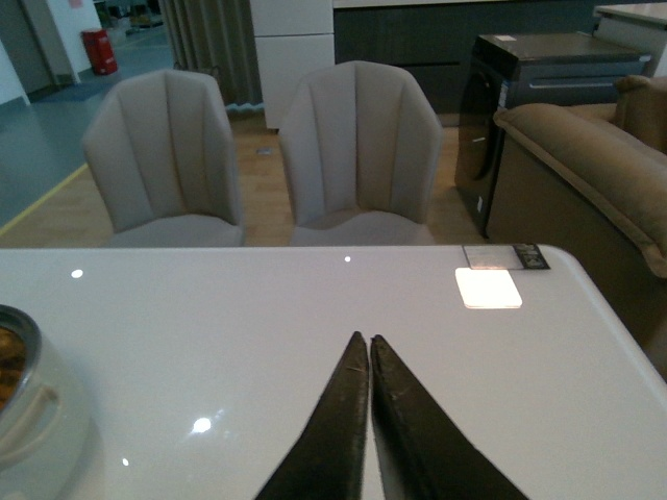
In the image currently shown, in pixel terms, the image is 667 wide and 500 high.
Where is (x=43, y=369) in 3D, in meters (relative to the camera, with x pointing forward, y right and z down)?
(0.382, -0.270, 0.106)

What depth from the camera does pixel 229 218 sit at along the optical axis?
129.8 centimetres

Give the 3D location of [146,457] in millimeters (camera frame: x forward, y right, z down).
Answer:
(446, -203, 220)

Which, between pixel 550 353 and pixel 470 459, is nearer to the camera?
pixel 470 459

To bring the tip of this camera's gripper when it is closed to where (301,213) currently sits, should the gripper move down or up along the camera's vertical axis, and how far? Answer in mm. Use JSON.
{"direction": "up", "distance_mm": 148}

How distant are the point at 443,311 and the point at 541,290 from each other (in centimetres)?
17.5

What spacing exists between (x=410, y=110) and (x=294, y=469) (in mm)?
1126

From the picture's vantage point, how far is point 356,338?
0.101 meters

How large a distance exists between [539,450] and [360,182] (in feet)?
3.024

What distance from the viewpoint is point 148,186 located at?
1273mm

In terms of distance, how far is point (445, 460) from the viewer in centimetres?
6.3

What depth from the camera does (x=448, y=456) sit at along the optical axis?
0.208 ft

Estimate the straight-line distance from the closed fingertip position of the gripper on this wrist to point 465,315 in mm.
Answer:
564

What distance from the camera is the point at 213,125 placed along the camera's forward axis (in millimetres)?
1143

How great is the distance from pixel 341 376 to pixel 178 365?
533 mm

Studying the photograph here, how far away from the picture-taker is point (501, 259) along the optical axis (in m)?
0.734

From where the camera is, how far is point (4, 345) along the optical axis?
43.2 cm

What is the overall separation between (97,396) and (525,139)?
1.451 meters

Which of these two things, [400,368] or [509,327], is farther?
[509,327]

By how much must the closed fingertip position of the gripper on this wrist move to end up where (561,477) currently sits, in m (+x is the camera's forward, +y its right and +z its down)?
(0.324, 0.227, 0.208)

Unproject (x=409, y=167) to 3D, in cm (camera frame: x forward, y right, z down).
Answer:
(114.3, 20.7, -24.2)

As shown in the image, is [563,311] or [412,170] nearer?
[563,311]

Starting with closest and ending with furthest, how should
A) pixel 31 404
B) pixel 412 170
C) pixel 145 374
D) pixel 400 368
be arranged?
pixel 400 368
pixel 31 404
pixel 145 374
pixel 412 170

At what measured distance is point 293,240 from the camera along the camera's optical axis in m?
1.215

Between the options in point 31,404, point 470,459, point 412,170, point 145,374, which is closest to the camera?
point 470,459

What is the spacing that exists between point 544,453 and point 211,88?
111.5 centimetres

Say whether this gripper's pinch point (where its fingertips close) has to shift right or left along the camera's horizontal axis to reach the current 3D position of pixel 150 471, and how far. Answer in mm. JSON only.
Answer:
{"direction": "left", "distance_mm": 201}
